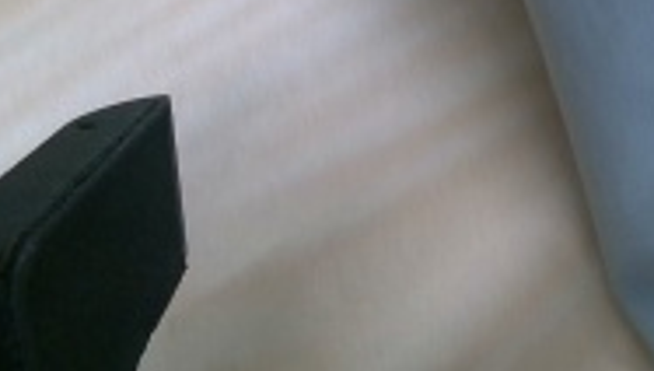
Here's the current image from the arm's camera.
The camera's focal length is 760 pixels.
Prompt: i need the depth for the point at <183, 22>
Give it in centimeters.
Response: Looks like 13.7cm.

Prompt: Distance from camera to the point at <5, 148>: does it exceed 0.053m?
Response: yes

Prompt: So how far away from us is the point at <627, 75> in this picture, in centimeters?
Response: Its depth is about 9.1cm.

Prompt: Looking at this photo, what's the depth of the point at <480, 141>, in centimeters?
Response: I'd estimate 13.0cm.

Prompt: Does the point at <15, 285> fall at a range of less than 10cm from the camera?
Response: yes

